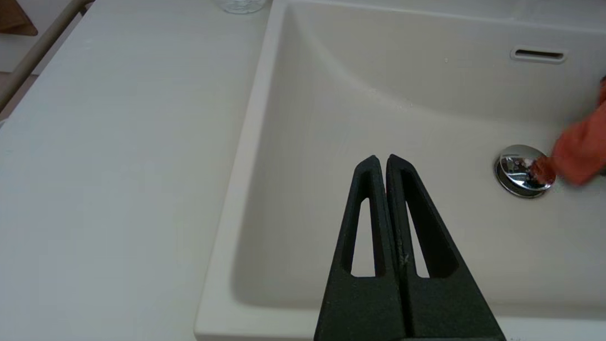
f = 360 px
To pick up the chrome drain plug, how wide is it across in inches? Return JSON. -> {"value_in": 2.7}
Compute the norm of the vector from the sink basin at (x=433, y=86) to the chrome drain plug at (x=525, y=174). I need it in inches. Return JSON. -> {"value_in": 6.0}
